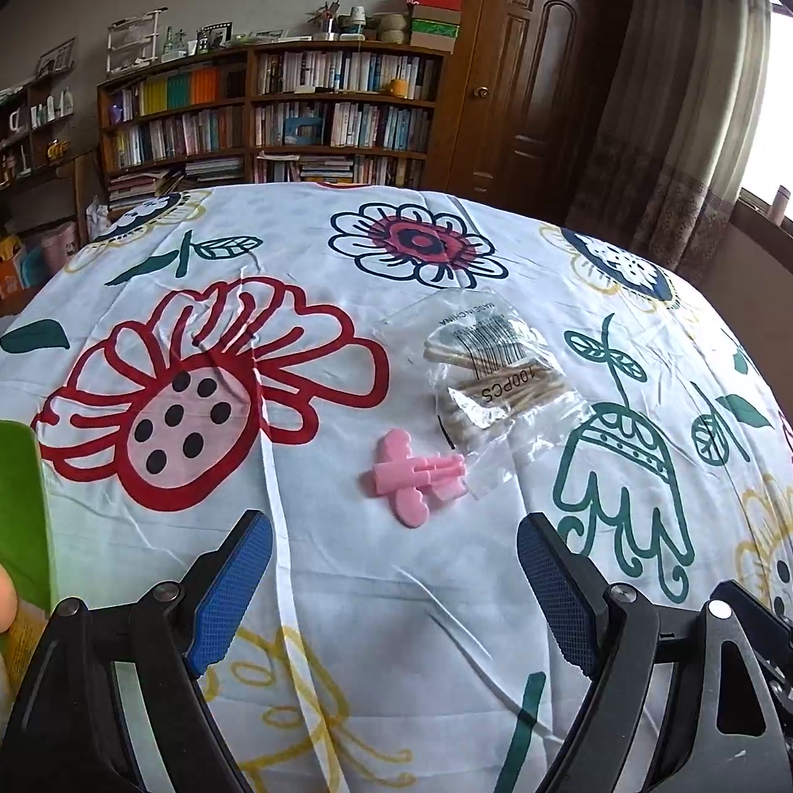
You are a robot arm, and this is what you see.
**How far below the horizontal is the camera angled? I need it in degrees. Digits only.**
49

